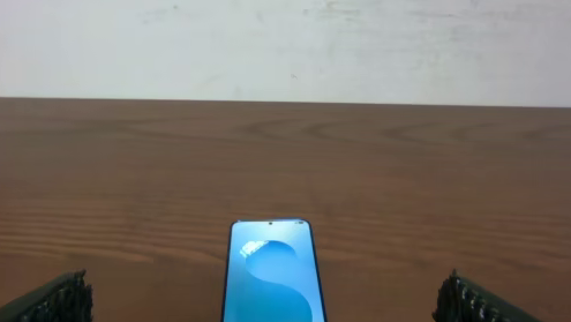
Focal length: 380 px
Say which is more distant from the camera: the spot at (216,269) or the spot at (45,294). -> the spot at (216,269)
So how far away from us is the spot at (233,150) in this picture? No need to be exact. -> 47 centimetres
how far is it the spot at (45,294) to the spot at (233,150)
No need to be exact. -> 40 centimetres
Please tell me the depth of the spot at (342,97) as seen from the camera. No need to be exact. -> 60 centimetres
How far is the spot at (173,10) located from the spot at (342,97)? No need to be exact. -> 28 centimetres
